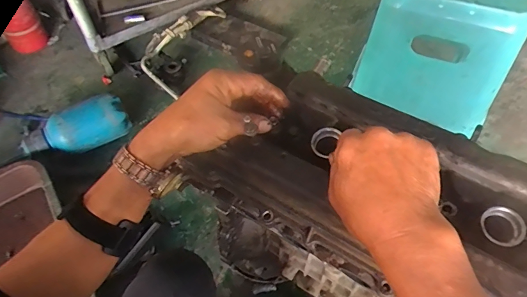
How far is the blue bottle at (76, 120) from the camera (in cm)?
106.8
